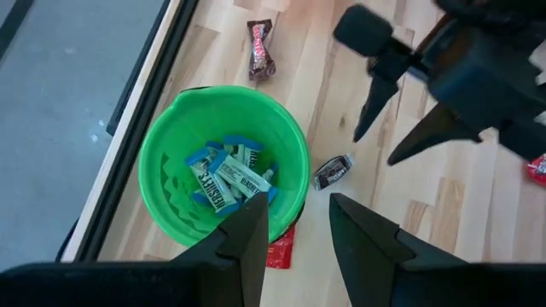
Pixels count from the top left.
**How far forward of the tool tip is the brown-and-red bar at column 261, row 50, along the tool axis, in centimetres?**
approximately 34.0 centimetres

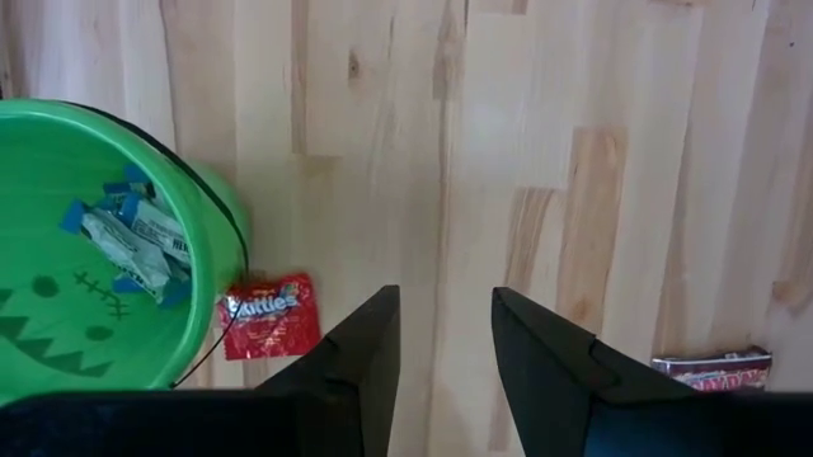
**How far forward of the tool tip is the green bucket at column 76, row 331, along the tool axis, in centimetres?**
approximately 13.2 centimetres

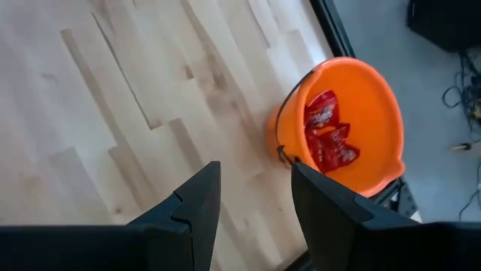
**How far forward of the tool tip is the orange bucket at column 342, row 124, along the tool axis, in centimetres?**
approximately 26.1 centimetres

